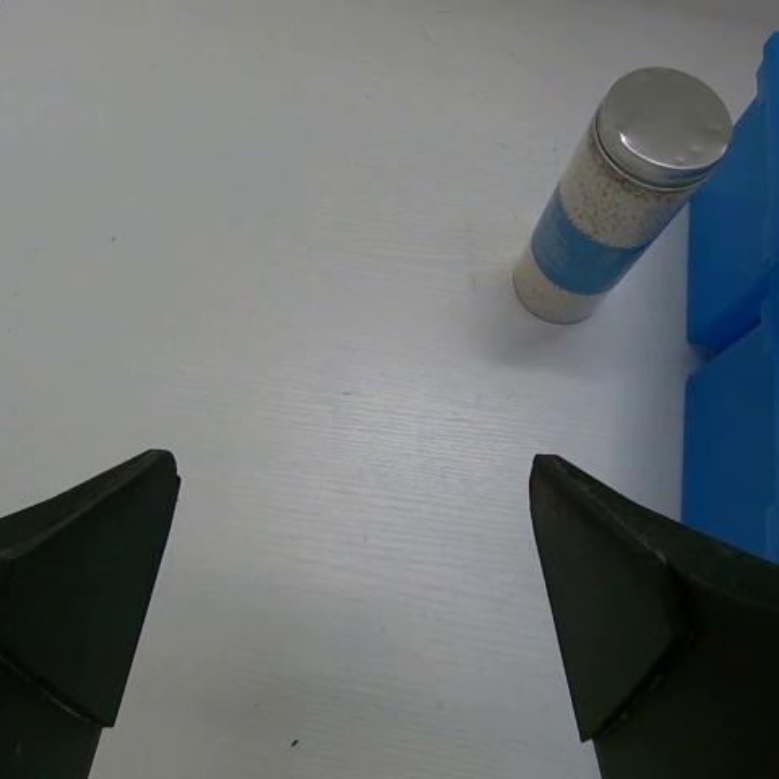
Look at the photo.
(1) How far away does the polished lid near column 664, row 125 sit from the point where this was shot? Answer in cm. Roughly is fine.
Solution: ~27 centimeters
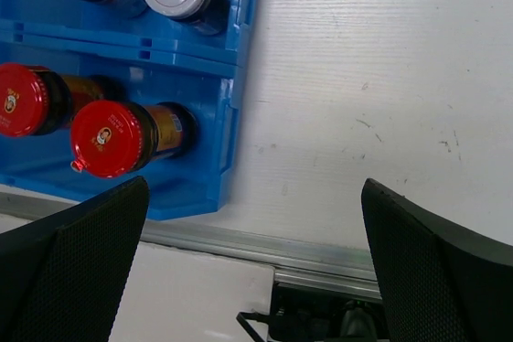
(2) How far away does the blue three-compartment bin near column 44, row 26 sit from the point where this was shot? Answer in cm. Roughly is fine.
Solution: ~33 centimeters
